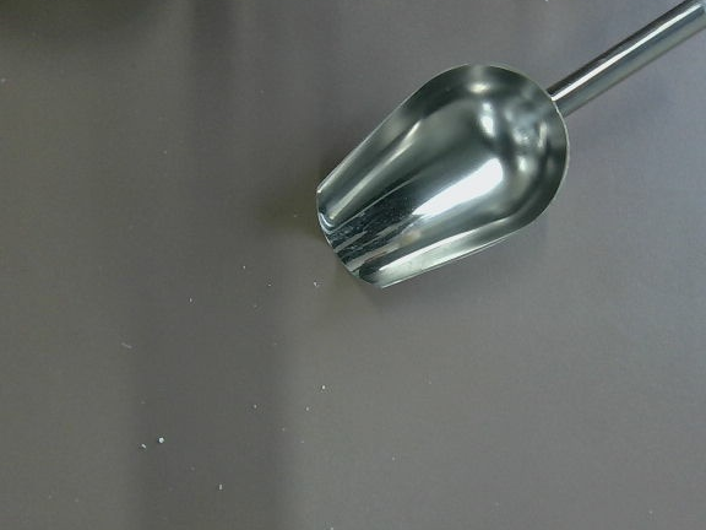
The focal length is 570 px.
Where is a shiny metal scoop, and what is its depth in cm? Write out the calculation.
Location: (463, 165)
Edge pixels: (468, 65), (562, 177)
Apparent size = sqrt((562 - 468)^2 + (177 - 65)^2) = 146 px
Actual size ≈ 8.1 cm
Depth = focal length * actual size / apparent size = 570 * 8.1 / 146 = 31.6 cm
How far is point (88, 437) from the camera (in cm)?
34.2
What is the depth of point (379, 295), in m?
0.35
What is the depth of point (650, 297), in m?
0.35
